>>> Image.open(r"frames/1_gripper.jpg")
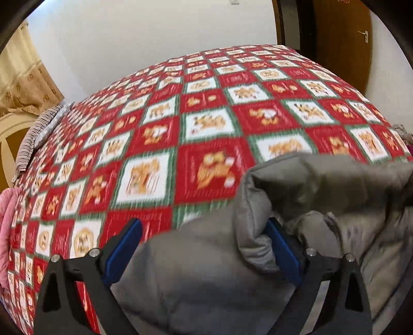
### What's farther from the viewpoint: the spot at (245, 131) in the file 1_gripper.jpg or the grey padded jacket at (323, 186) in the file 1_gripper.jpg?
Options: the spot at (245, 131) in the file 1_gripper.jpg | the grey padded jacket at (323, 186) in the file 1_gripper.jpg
the spot at (245, 131) in the file 1_gripper.jpg

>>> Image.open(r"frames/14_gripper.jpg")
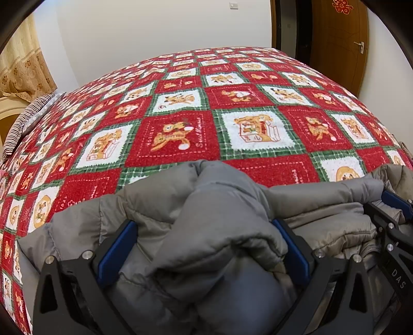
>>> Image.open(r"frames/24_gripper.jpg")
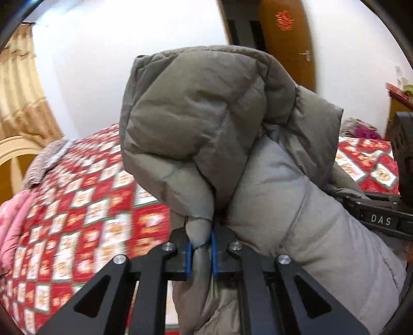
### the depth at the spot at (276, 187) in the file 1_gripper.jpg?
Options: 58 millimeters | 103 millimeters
103 millimeters

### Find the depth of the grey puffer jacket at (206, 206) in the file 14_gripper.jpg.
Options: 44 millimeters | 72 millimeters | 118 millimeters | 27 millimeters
72 millimeters

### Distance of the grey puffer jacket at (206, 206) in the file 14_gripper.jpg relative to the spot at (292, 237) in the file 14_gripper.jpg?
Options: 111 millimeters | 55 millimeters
55 millimeters

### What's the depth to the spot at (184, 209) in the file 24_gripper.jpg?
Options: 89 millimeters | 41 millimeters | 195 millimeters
89 millimeters

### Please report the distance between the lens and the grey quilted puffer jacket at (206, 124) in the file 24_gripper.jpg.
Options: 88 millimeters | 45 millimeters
88 millimeters

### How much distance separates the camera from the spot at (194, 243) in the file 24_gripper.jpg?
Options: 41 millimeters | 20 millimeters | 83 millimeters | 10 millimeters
83 millimeters

